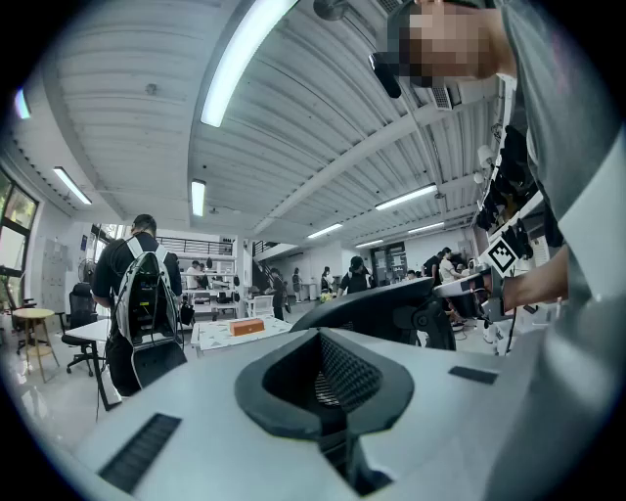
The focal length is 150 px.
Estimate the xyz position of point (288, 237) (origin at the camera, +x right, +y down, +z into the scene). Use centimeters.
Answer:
(-92.4, -51.7, 503.7)

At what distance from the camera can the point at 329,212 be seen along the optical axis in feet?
12.541

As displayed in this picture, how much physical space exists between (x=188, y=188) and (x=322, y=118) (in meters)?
2.379

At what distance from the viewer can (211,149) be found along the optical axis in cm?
150.4

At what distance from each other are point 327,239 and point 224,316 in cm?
413.8

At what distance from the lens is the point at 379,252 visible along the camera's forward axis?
17.787 feet

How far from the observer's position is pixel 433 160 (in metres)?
1.815

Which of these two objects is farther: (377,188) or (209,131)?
(377,188)

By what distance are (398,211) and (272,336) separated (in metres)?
4.323

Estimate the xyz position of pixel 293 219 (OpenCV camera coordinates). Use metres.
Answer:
(-0.593, -0.929, 4.122)

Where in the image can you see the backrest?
[382, 303]

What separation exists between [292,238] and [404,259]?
13.568 feet

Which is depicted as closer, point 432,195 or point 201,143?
point 201,143

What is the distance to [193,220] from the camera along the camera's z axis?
3.401 m

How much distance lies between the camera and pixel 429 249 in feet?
15.096

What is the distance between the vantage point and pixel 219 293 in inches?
155.35

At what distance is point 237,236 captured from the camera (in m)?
4.262

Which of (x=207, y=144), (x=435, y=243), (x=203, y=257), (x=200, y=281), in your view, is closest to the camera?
(x=207, y=144)
